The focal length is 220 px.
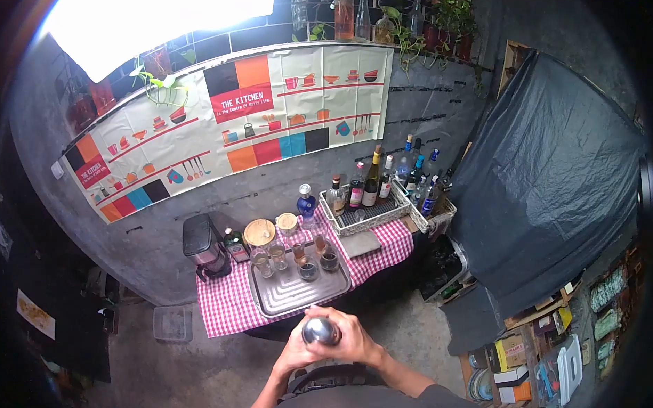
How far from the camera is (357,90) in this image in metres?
0.769

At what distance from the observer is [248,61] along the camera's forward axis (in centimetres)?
54.2

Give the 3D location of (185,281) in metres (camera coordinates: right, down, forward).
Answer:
(-0.970, 0.530, 1.168)

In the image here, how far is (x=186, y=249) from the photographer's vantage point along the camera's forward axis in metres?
0.733

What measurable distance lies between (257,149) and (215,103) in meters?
0.261

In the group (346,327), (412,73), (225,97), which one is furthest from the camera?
(412,73)

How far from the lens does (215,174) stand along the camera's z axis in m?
0.796

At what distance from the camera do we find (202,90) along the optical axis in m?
0.539

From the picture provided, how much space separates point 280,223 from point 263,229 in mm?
90

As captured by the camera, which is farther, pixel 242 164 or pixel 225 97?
pixel 242 164

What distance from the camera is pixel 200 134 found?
0.649 m

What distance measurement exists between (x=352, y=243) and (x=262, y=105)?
2.280 ft

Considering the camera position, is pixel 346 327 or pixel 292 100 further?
pixel 292 100

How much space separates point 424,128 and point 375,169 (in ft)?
1.395

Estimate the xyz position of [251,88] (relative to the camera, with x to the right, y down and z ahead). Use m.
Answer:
(-0.254, -0.392, 0.619)

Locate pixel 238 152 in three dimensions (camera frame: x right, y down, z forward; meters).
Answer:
(-0.344, -0.203, 0.776)

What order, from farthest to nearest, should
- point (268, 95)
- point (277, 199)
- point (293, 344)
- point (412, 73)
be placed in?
point (277, 199) > point (412, 73) > point (268, 95) > point (293, 344)

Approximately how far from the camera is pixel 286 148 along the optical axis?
2.774ft

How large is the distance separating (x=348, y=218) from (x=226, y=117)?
0.726m

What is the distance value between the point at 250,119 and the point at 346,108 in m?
0.382

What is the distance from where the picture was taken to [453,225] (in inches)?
45.54

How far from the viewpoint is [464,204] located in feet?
3.413

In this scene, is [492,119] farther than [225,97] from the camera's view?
Yes
